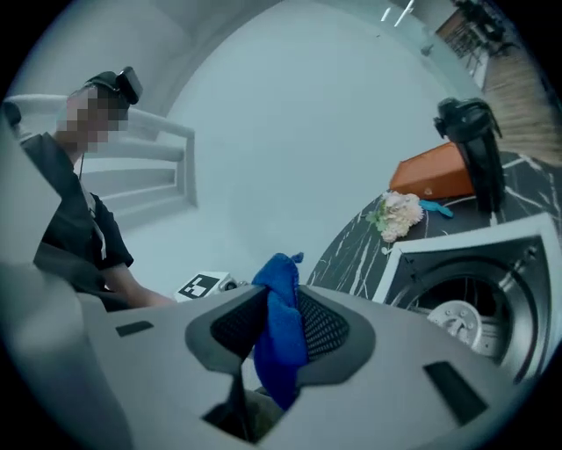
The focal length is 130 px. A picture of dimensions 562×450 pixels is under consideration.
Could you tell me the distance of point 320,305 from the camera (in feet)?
0.244

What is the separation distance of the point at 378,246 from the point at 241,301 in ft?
1.356

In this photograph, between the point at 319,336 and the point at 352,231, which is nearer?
the point at 319,336

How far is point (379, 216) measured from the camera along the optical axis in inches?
12.63

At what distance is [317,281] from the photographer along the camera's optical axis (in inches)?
18.96

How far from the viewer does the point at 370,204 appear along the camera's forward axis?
0.536m

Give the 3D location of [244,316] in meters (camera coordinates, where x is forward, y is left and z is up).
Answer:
(0.073, 0.024, -0.060)

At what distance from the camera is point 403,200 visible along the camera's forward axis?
26.9 cm

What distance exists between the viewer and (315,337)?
72 millimetres

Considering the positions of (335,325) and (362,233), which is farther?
(362,233)

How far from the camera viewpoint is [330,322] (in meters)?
0.062

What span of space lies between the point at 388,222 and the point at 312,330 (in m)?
0.346

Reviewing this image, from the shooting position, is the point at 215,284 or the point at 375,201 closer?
the point at 215,284

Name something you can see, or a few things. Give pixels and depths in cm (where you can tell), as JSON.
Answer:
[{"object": "stove", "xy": [479, 286]}, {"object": "cloth", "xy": [279, 295], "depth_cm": 9.8}]

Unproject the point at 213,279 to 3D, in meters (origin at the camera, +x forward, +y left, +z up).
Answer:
(0.191, 0.109, -0.091)

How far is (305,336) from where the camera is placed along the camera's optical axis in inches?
3.30

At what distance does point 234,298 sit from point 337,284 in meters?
0.398
